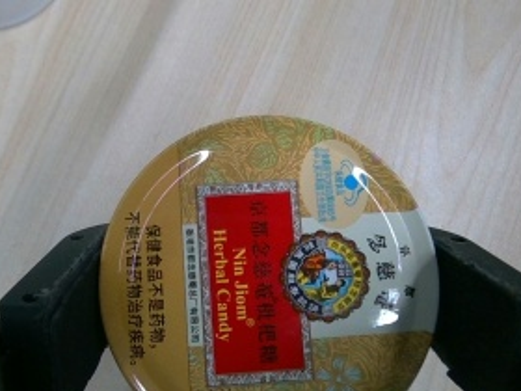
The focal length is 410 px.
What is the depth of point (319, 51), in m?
0.154
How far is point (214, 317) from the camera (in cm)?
7.4
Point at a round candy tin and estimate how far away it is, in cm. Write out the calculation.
Position in the image: (270, 280)
Endpoints: (101, 281), (436, 281)
Apparent size = 436 − 101 = 335 px
Physical size ≈ 6.4 cm
Depth = focal length × physical size ÷ apparent size = 410 × 6.4 ÷ 335 = 7.8 cm
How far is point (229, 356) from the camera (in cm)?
7.3
